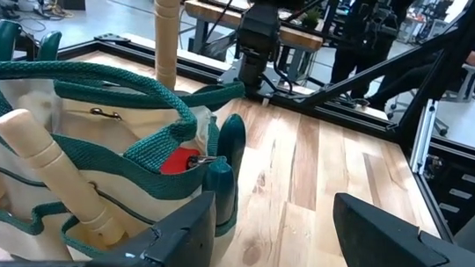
Estimate the sideways and vertical offset of the pale wooden handle seen at column 21, row 131 from the gripper's line of sight. (Unit: inches)
left: 4.2, up: 1.0
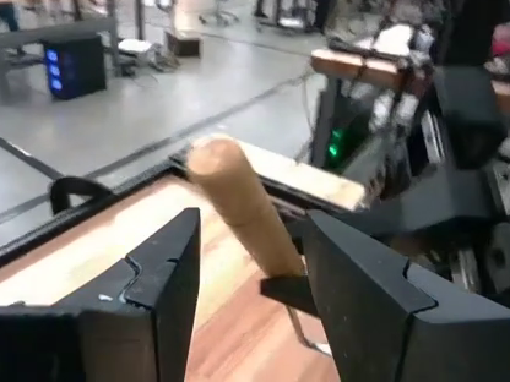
Estimate the sideways and vertical offset of the wooden handle seen at column 222, row 174 from the gripper's line of sight. (Unit: inches)
left: 0.3, up: 0.6
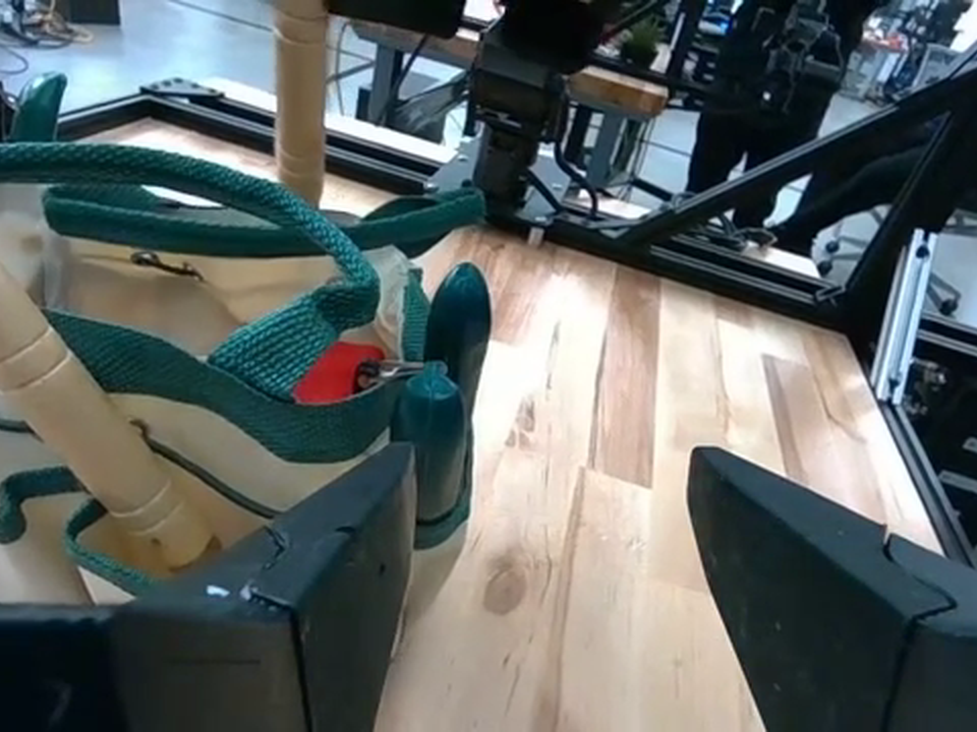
Estimate the sideways and vertical offset of the bag seen at column 196, row 297 from the gripper's line of sight. (Unit: inches)
left: 3.4, up: 0.6
